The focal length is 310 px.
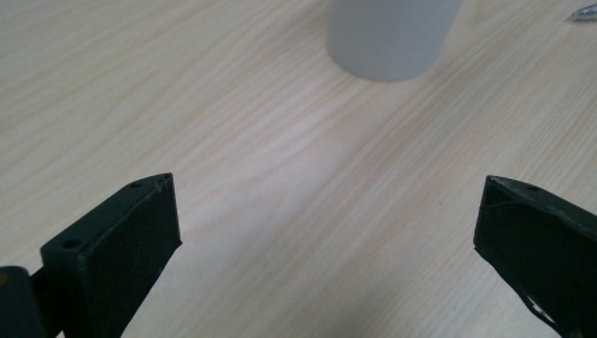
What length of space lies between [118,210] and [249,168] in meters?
0.116

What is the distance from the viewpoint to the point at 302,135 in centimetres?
18.9

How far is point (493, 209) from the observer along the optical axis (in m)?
0.080

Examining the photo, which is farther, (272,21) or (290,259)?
(272,21)

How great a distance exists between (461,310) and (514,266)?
7.6 cm

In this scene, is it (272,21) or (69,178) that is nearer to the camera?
(69,178)

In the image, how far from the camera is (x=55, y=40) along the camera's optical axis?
0.250 meters

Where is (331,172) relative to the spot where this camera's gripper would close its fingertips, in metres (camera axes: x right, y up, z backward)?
(0.009, 0.006, -0.062)

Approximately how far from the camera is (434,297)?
141 mm

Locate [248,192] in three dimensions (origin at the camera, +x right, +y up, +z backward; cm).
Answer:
(-2.8, -1.3, -17.2)

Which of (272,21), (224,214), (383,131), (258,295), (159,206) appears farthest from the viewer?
(272,21)

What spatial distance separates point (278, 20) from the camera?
9.65 inches

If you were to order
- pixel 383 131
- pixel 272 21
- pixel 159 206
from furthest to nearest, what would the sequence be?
pixel 272 21 → pixel 383 131 → pixel 159 206

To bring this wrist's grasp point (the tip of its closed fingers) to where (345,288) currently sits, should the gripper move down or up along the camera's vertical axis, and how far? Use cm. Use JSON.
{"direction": "down", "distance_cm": 4.9}

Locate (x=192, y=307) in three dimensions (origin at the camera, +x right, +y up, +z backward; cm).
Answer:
(-5.1, -6.6, -14.4)

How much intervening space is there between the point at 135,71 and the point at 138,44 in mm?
31

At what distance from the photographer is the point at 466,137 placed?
18.2cm

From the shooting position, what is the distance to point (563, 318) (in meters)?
0.065

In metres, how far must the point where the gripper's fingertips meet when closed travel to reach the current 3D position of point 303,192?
0.057

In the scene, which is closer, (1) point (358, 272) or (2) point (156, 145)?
(1) point (358, 272)

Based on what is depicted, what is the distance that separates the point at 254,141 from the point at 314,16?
0.416ft

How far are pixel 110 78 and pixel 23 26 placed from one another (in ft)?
0.395

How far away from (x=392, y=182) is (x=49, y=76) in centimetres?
25.9

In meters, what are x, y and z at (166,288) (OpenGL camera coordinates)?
(-0.065, -0.058, -0.149)

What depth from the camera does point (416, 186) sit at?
0.168 m

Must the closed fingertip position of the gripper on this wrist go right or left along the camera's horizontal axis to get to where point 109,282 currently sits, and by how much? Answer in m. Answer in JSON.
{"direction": "left", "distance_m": 0.046}

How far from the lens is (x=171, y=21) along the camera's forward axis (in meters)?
0.253
